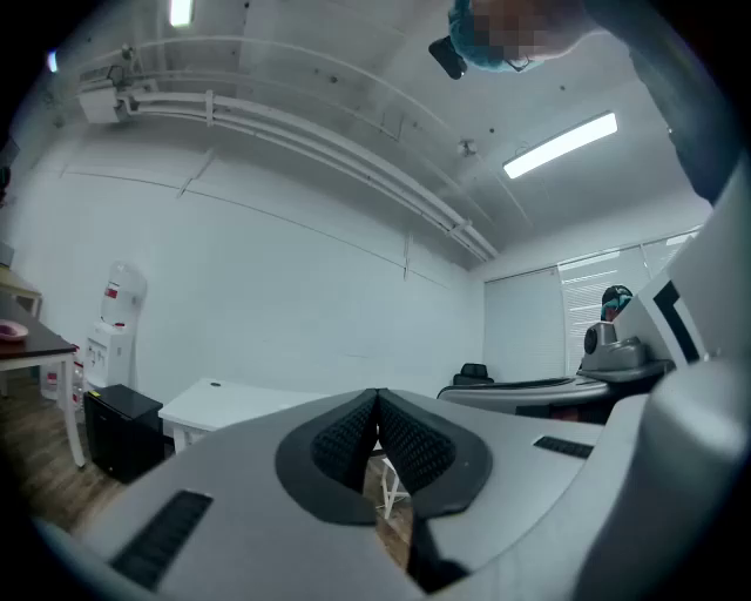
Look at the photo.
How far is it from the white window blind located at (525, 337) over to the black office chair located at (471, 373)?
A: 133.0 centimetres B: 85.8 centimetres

B

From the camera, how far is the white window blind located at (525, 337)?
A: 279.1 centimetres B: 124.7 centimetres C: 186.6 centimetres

C

